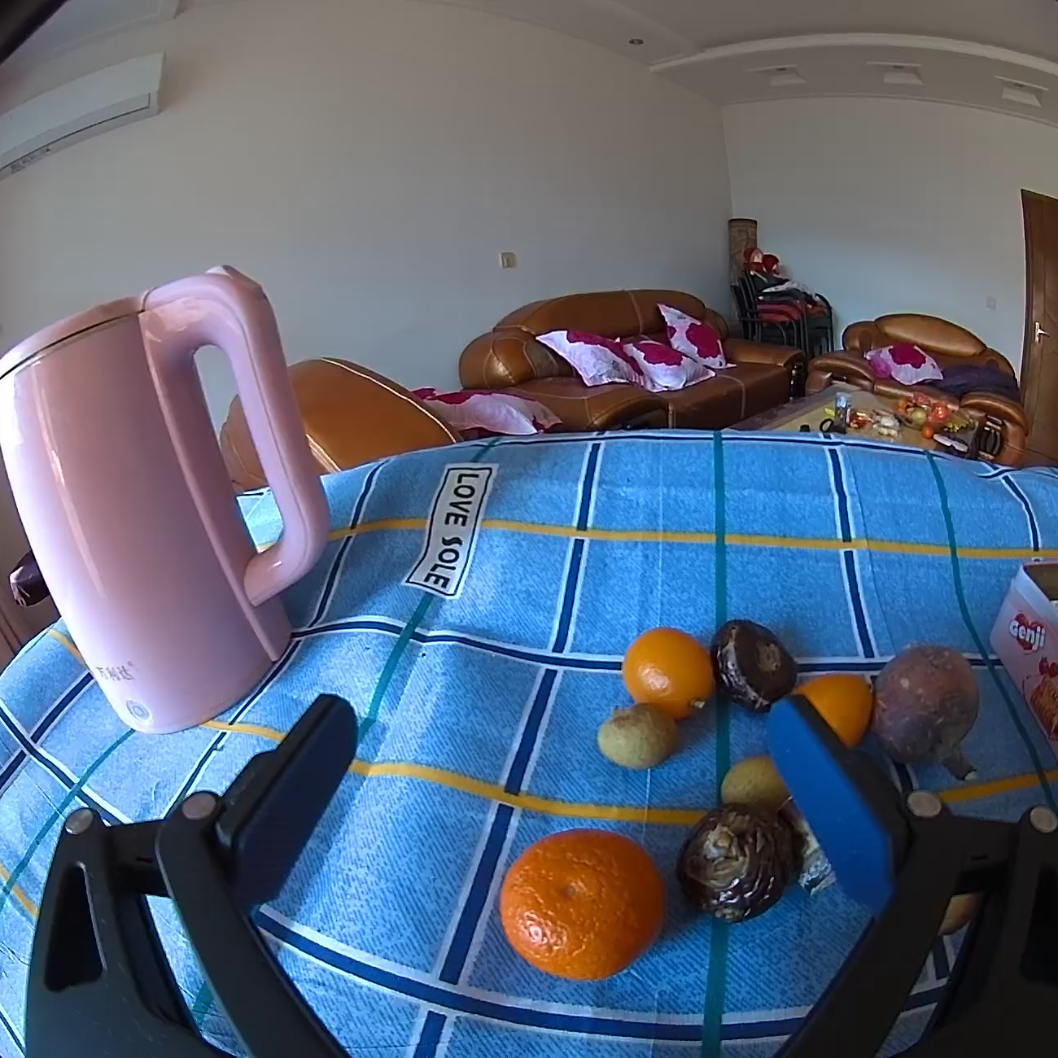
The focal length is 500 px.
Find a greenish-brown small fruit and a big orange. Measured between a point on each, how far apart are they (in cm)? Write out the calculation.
Greenish-brown small fruit: at (636, 735), depth ≈ 16.9 cm
Big orange: at (581, 902), depth ≈ 10.5 cm
Gap in the image plane ≈ 3.3 cm
Depth gap = 16.9 − 10.5 = 6.4 cm
Straight-line distance = √(gap in the image plane² + depth gap²) = √(3.3² + 6.4²) = 7.2 cm
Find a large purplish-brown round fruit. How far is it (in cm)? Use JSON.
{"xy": [925, 705], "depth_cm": 13.8}
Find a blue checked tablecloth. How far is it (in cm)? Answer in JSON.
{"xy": [657, 505], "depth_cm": 28.3}
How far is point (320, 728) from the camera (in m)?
0.087
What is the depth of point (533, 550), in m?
0.275
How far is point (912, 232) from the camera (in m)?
2.479
